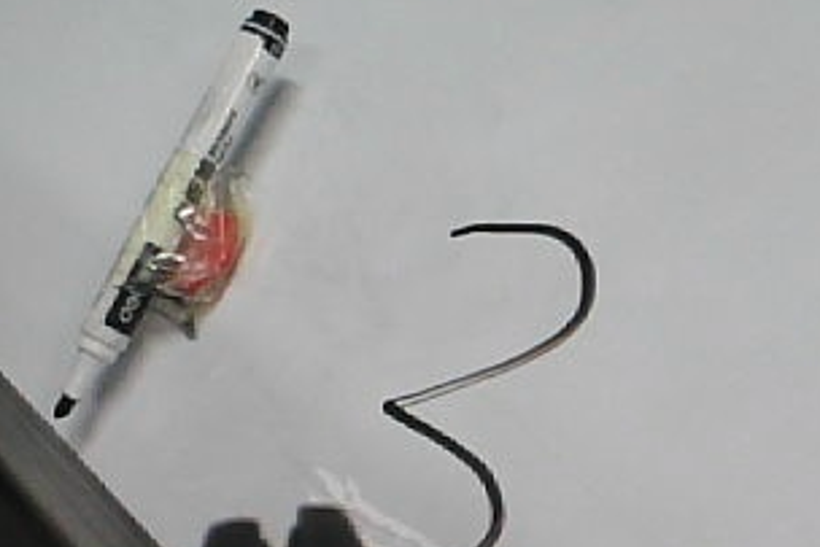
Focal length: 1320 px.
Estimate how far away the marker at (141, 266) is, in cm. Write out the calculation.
True size ≈ 13.8 cm
Edge pixels: (66, 415), (271, 15)
Size in pixels = √((271 − 66)² + (415 − 15)²) = 449 px
Distance = focal length × true size / size in pixels = 1320 × 13.8 / 449 = 40.6 cm
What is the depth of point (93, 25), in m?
0.509
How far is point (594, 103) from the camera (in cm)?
35.7
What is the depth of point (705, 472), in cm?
29.4
